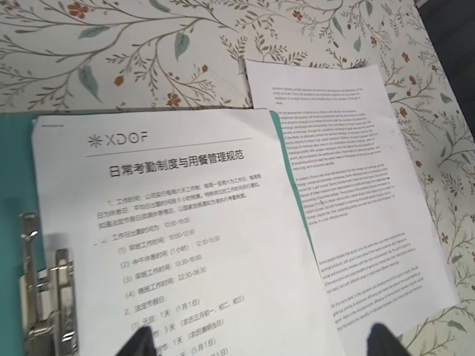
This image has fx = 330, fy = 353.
To get rid of the metal clip with a single half-width crop, which side should I cut away, left or right?
Options: right | left
left
Does the left side of the frame lie nearer to the metal clip than the right side does?
Options: yes | no
yes
